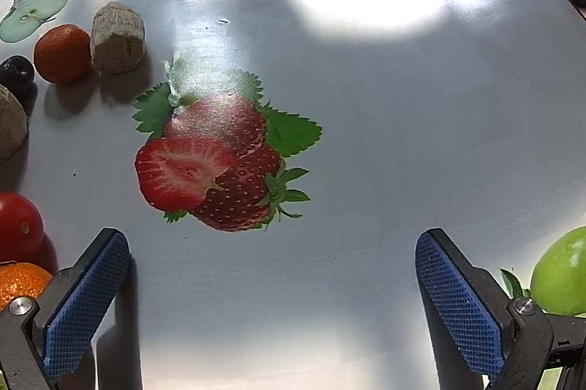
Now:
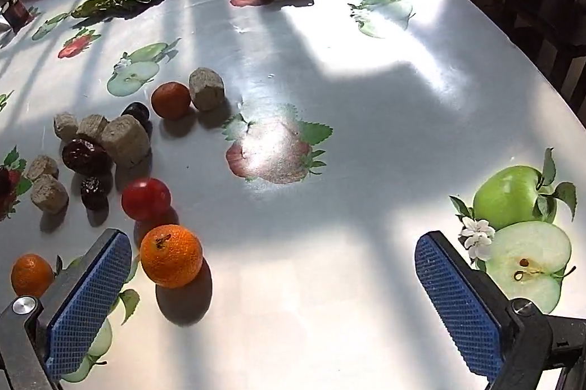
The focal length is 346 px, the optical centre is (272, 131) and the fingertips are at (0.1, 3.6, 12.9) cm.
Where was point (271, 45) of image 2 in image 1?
out of view
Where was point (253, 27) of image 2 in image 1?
out of view
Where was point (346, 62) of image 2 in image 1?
[343, 14]
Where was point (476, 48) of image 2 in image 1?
[541, 27]
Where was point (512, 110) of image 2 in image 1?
out of view
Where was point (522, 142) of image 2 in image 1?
out of view
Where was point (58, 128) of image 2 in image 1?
out of view
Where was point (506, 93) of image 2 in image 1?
[584, 106]
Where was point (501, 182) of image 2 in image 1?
[569, 250]
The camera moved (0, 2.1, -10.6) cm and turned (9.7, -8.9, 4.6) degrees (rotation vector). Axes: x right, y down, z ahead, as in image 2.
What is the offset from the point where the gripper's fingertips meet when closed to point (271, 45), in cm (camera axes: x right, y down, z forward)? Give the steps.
In image 1: out of view, so can't triangulate
Depth ≈ 32.1 cm
Right of the camera ≈ 0.0 cm
Down from the camera ≈ -8.2 cm
From the fingertips = (right, down, depth) - fingertips = (0.0, -8.2, 32.1) - (0.1, 3.6, 12.9) = (-0.1, -11.8, 19.2) cm
Is that point where the fingertips would close? no
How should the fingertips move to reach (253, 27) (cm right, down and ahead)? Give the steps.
In image 1: out of view, so can't triangulate
Depth ≈ 35.3 cm
Right of the camera ≈ -1.9 cm
Down from the camera ≈ -11.0 cm
From the fingertips = (right, down, depth) - fingertips = (-1.9, -11.0, 35.3) - (0.1, 3.6, 12.9) = (-2.0, -14.6, 22.4) cm
Is that point where the fingertips would close? no
